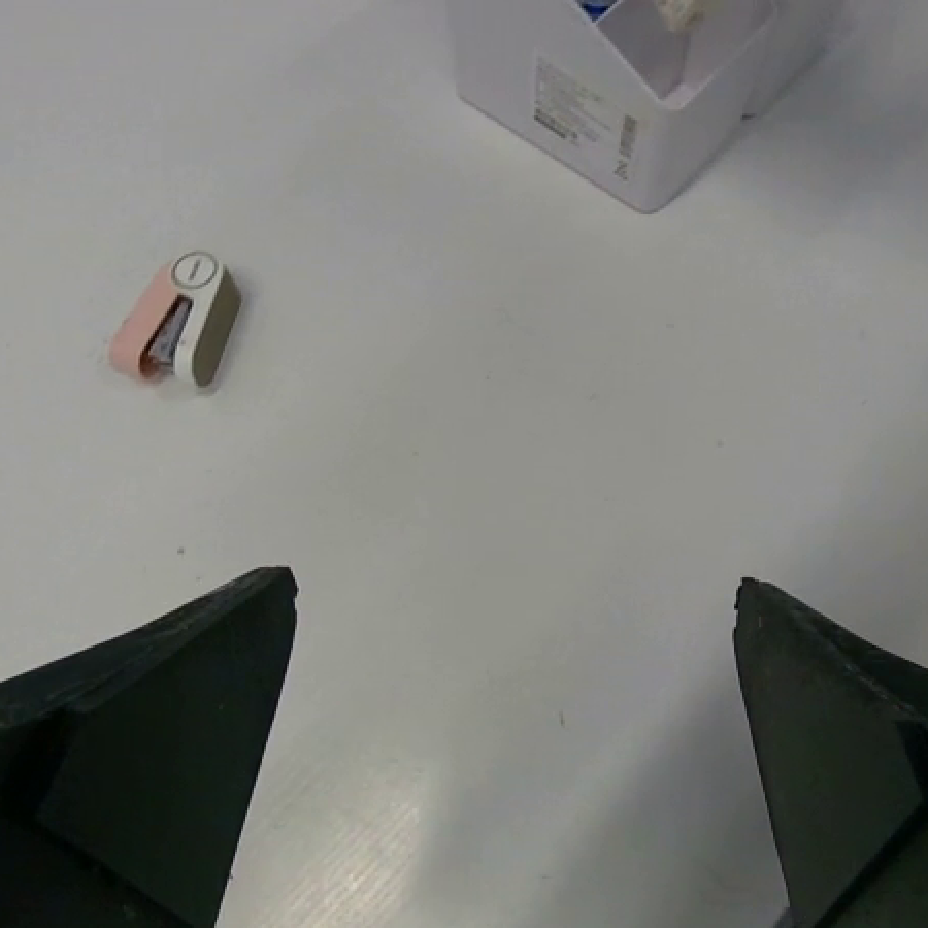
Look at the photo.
Prompt: lateral offset of the pink stapler from the gripper fingers?
Response: Left by 16.2 centimetres.

Prompt: Is the gripper going to be short of the small white staple box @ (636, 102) even after moving 39 centimetres in the direction it points?
Response: No.

Prompt: Compute the lateral displacement of the small white staple box from the center of the fingertips.
Response: Right by 4.6 centimetres.

